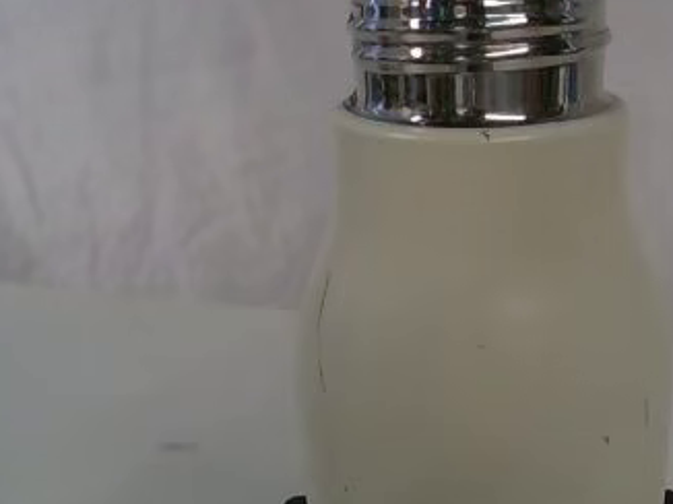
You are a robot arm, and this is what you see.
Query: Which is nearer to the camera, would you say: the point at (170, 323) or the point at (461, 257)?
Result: The point at (461, 257)
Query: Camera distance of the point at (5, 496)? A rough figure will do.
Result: 40 centimetres
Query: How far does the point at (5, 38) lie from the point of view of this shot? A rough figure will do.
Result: 65 centimetres
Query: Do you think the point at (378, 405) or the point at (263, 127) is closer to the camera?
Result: The point at (378, 405)
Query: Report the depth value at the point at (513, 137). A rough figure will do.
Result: 11 centimetres
